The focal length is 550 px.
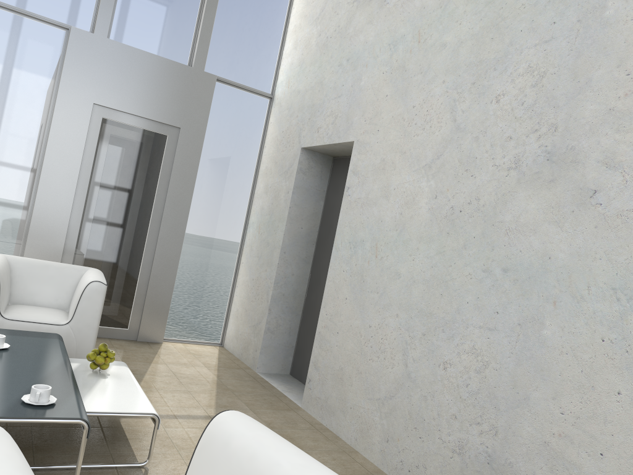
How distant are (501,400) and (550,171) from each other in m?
1.13

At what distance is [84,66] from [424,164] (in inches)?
128

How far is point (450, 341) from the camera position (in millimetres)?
3009

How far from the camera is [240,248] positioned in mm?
5826

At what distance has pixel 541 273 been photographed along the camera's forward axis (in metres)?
2.58

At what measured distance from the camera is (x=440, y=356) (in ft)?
10.0

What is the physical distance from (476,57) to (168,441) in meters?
2.84

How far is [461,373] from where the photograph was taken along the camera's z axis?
2.90 meters

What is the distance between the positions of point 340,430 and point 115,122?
337 centimetres

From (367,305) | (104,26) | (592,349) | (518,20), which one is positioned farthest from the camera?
(104,26)

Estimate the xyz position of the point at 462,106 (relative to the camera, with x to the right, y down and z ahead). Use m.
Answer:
(0.87, -0.78, 3.27)

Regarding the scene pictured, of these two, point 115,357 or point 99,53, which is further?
point 99,53

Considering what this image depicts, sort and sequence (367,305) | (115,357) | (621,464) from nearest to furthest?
(621,464)
(367,305)
(115,357)

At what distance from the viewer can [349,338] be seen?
3837 millimetres

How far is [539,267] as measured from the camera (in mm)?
2602

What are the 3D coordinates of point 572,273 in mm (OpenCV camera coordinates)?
(1142, 159, 2449)

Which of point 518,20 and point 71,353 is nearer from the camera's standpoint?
point 518,20

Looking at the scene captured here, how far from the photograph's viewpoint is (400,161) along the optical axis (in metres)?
3.69

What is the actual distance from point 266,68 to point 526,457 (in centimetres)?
458

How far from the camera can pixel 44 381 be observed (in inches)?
99.3

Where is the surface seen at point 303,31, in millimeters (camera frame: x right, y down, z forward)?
(-133, -2053, 5474)

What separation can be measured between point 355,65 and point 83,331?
2.89 m

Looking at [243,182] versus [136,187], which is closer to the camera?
[136,187]
